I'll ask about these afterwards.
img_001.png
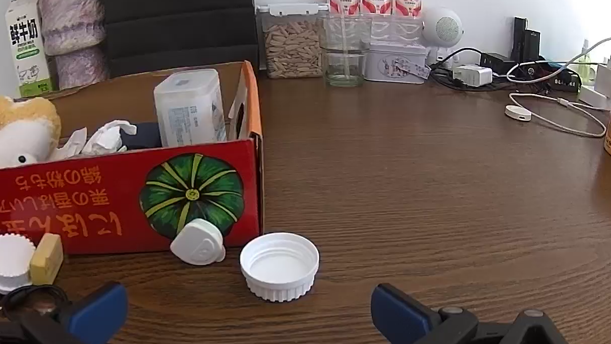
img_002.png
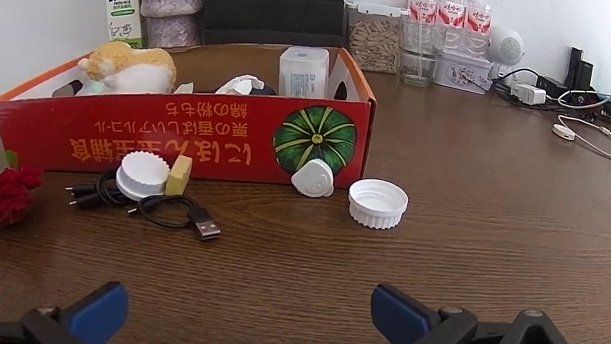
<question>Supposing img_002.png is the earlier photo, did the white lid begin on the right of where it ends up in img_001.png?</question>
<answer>no</answer>
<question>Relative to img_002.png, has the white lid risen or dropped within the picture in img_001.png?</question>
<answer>dropped</answer>
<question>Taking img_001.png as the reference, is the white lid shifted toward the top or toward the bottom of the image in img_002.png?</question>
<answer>toward the top</answer>
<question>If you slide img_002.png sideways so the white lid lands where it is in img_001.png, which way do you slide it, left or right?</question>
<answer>right</answer>
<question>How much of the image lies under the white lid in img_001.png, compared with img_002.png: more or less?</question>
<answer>less</answer>
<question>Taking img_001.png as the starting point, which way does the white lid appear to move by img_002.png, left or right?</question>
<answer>left</answer>
